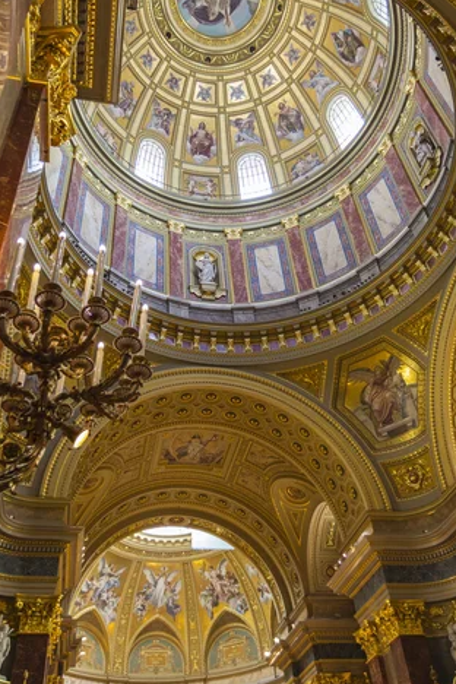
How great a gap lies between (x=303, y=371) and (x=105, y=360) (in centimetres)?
466

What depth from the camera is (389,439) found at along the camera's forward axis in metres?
14.1

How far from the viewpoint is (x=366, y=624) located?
43.8 feet

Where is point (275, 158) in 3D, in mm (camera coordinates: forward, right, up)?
(18352, 1414, 5463)

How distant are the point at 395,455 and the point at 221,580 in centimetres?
1452

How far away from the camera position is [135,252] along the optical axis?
15.4m

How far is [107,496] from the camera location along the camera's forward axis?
17037 mm

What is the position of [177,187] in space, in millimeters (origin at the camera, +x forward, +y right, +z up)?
(17890, -1466, 4480)

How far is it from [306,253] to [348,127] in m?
3.75

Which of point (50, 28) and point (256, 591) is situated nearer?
point (50, 28)

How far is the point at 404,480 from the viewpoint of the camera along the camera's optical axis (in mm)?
13730

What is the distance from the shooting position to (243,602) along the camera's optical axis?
25306mm

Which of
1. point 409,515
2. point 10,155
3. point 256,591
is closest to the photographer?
point 10,155

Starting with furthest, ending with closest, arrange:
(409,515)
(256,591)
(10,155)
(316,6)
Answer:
(256,591)
(316,6)
(409,515)
(10,155)

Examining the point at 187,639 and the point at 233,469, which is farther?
the point at 187,639

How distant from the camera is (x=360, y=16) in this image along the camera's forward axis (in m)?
15.7

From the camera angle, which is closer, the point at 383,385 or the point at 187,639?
the point at 383,385

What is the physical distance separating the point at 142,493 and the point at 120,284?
262 inches

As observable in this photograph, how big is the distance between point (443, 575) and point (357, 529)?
2053 mm

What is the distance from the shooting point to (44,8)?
5.55m

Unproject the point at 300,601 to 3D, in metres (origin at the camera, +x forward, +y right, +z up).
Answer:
(17.09, 1.98, -7.10)

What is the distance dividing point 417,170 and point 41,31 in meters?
10.3

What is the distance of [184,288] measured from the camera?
15.8m
